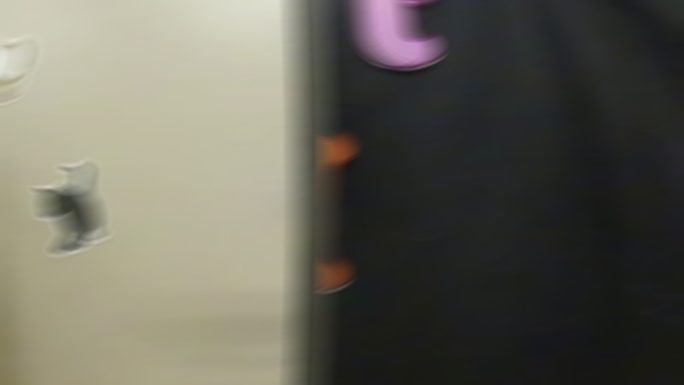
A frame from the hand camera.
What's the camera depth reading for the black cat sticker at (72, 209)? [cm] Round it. 21
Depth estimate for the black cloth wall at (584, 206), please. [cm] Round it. 84
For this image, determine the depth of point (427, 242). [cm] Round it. 87
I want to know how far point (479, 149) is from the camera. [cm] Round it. 92
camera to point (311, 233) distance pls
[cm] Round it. 26
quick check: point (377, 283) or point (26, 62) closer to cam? point (26, 62)
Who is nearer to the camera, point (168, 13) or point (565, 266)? point (168, 13)
